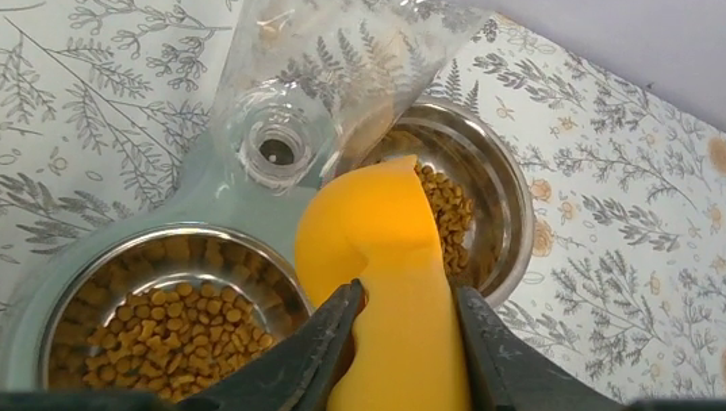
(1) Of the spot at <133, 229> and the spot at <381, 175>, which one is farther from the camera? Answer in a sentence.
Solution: It would be the spot at <133, 229>.
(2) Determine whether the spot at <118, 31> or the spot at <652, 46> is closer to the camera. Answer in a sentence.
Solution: The nearer one is the spot at <118, 31>.
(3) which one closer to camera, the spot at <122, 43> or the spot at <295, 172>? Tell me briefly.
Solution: The spot at <295, 172>, by the look of it.
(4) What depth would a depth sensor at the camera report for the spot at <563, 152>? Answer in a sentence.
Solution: I'd estimate 45.2 cm.
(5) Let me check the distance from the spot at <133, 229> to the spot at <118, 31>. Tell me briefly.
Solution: Just about 14.3 cm.
